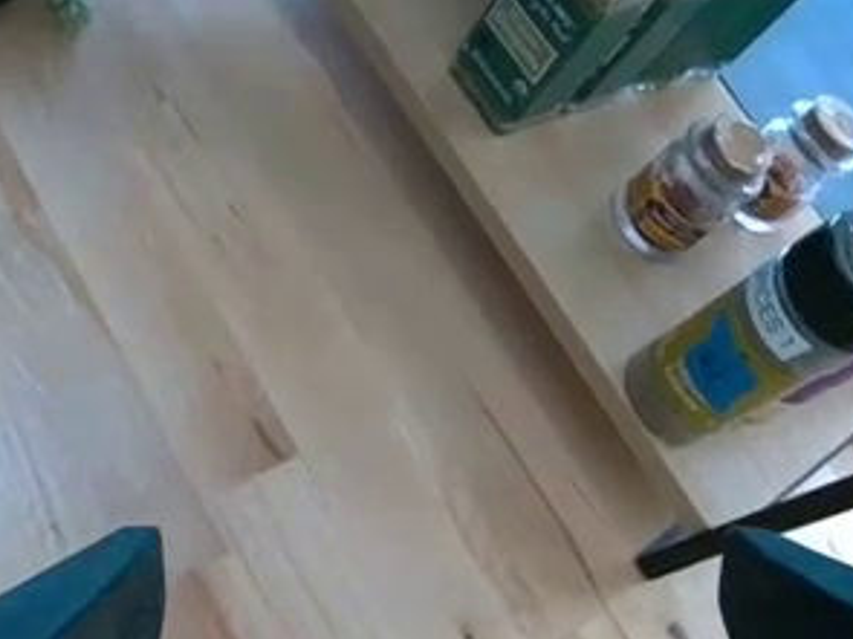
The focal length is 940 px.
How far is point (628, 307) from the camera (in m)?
0.396
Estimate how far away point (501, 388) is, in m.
0.409
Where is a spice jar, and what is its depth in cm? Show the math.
Position in the image: (698, 180)
Edges: (662, 150), (723, 224)
Span in pixels = √((723 - 662)² + (224 - 150)²) = 96 px
Actual span ≈ 4.0 cm
Depth = focal length · actual span / span in pixels = 940 · 4.0 / 96 = 39.2 cm
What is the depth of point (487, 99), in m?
0.399
